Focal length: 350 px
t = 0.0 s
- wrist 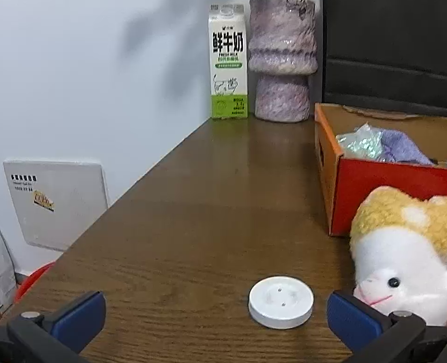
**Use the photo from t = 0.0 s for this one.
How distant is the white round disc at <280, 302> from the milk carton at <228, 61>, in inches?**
About 21.7 in.

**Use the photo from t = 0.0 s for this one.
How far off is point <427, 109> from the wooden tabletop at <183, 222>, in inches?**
About 20.8 in.

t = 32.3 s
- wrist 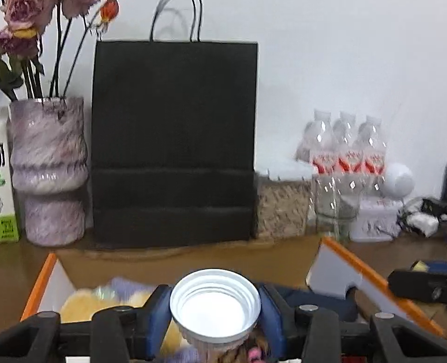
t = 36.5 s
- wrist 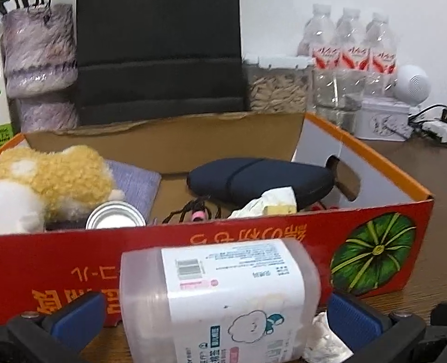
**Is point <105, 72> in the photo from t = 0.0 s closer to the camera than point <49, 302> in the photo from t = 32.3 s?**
No.

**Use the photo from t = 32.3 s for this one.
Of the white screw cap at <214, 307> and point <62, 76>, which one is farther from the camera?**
Point <62, 76>.

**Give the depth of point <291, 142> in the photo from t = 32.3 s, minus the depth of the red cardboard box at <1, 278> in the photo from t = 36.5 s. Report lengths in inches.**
20.7 in.

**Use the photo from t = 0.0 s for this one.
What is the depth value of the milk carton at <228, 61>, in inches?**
About 25.9 in.

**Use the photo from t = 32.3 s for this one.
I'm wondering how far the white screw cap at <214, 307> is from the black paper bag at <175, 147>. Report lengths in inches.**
About 16.9 in.

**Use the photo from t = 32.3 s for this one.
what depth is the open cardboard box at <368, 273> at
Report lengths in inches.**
About 13.2 in.

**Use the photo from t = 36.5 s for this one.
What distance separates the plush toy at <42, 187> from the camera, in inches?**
About 8.8 in.

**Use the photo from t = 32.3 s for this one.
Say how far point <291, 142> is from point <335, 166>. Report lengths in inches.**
About 4.0 in.

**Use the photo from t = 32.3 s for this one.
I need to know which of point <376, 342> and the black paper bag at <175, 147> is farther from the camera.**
The black paper bag at <175, 147>.

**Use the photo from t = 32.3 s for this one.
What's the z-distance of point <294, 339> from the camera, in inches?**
About 3.7 in.

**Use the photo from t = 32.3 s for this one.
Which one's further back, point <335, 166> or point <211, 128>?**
Point <335, 166>.

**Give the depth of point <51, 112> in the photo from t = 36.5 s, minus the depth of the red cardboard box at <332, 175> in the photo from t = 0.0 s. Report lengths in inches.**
9.4 in.

